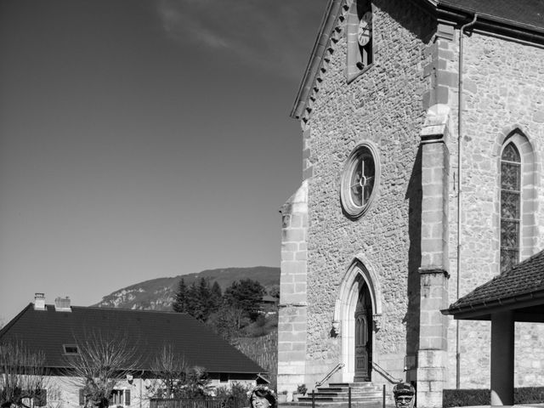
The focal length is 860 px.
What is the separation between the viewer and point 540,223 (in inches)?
880

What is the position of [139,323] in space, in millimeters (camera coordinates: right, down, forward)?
(-7606, 6872, 49406)

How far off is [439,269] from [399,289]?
240 cm

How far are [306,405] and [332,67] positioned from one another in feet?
34.6

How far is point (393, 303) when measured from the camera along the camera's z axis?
73.7ft

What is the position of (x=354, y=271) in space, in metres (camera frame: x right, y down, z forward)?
(2.36, 1.93, 24.47)

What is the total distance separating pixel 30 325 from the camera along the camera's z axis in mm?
45469

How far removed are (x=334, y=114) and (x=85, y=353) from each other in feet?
73.5

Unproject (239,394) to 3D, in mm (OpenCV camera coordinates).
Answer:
(-1296, 7557, 34000)

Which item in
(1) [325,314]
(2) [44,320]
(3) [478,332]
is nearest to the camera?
(3) [478,332]

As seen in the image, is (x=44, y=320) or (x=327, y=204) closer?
(x=327, y=204)

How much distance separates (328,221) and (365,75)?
452cm

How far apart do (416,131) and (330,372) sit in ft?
24.5

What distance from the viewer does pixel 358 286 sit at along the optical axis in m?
24.6

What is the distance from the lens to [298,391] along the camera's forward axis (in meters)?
25.4

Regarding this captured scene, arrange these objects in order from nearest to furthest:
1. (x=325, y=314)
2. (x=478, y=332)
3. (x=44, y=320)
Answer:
(x=478, y=332) → (x=325, y=314) → (x=44, y=320)

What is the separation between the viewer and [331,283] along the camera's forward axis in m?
25.4

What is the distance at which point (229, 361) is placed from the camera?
1837 inches

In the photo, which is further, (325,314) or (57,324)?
(57,324)

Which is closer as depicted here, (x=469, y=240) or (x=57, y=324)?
(x=469, y=240)

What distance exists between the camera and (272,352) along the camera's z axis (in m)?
77.5

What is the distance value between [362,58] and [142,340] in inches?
1035

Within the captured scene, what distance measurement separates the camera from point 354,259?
24.4 meters
